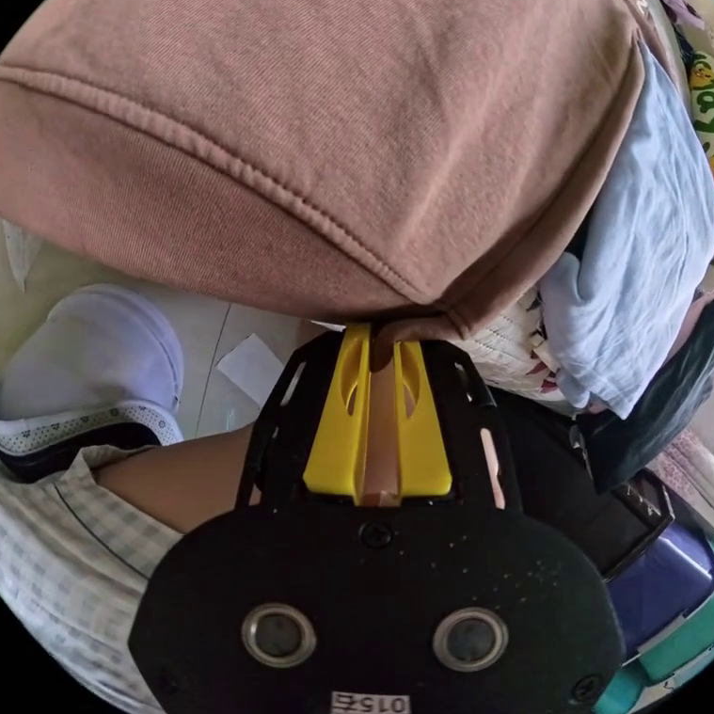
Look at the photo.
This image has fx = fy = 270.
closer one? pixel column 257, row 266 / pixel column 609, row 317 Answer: The nearer one is pixel column 257, row 266.
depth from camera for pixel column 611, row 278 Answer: Depth: 0.105m.
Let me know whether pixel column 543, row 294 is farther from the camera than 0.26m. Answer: No
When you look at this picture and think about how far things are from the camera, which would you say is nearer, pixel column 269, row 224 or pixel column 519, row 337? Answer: Looks like pixel column 269, row 224.
